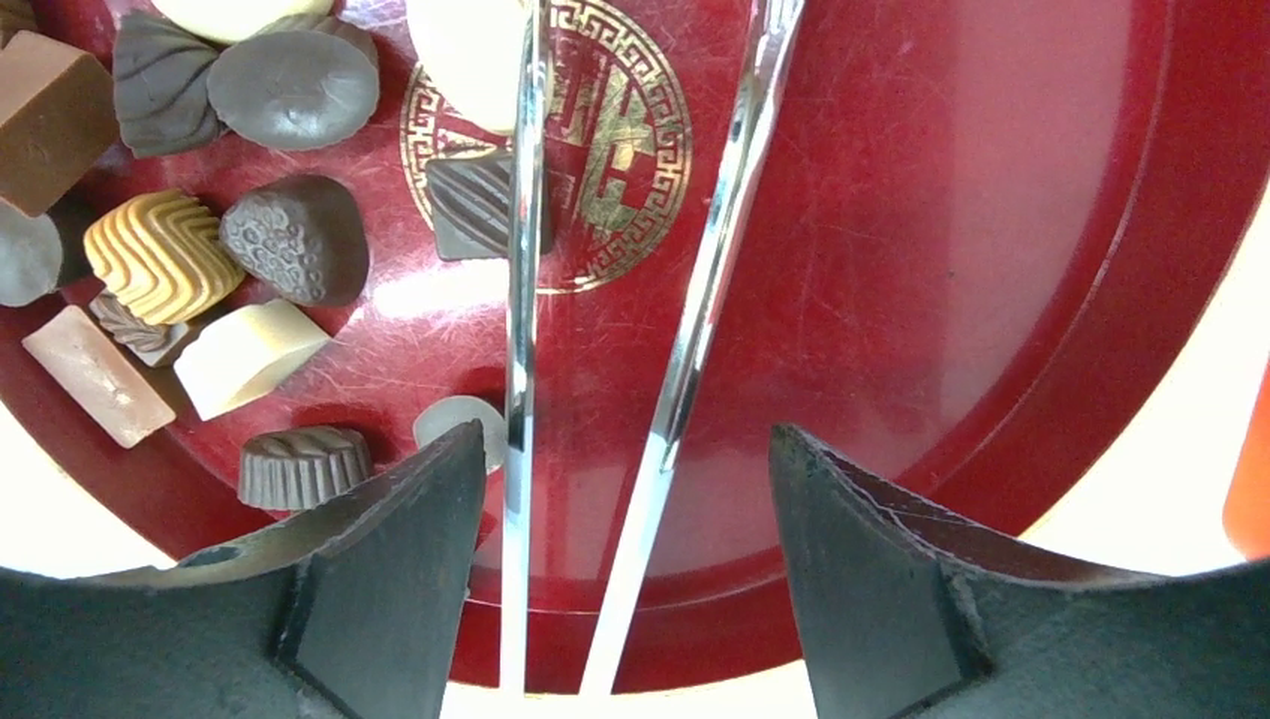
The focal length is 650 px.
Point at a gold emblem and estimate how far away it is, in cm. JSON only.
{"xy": [619, 128], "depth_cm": 15.2}
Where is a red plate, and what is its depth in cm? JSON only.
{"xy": [1016, 176], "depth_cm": 15.2}
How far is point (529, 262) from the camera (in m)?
0.149
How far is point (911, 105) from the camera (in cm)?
14.8
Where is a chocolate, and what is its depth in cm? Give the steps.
Position in the image: (292, 232)
Opposite edges: (295, 177), (295, 301)
Size in the image = 301 - 177 = 124 px
Actual size ≈ 3.0 cm
Depth = focal length * actual size / size in the image = 650 * 3.0 / 124 = 15.7 cm
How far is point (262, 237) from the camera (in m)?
0.149
